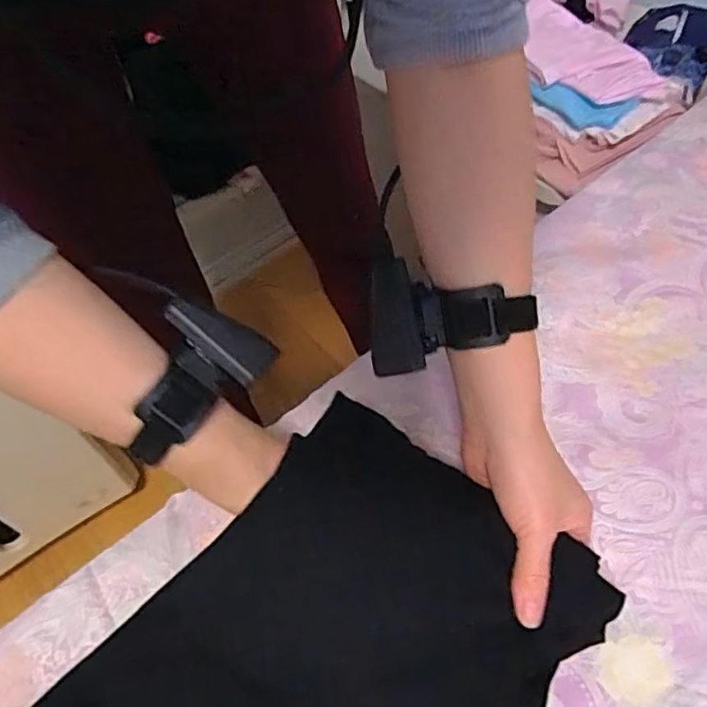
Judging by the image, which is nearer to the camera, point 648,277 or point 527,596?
point 527,596

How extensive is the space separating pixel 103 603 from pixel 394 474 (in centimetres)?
22.0

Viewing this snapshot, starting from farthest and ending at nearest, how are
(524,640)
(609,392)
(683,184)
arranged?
(683,184) > (609,392) > (524,640)

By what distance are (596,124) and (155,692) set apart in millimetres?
702

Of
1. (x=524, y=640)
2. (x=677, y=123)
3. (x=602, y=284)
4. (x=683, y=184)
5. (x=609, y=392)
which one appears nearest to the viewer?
(x=524, y=640)

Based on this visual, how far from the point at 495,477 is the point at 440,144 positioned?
7.70 inches

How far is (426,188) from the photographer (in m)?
0.365

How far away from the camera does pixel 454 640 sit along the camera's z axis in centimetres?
35.7

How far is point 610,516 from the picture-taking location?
417 mm

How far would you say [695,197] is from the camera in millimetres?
591

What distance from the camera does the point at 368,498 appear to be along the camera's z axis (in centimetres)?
39.8

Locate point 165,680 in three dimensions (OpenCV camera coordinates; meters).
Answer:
(-0.116, 0.204, 0.390)

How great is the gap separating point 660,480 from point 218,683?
328mm

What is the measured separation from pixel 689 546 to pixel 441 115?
1.050 ft

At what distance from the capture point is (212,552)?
43.0 cm

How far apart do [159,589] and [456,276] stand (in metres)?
0.284

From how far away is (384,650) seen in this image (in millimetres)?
370

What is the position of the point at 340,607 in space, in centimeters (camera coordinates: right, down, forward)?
(-0.8, 16.2, 39.1)

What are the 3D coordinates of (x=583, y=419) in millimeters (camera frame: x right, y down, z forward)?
(180, 52, 471)

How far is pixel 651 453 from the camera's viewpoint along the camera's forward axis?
44.3cm

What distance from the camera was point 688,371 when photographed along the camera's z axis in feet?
1.590

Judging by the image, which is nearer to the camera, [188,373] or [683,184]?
[188,373]

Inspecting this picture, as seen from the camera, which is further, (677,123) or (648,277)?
(677,123)
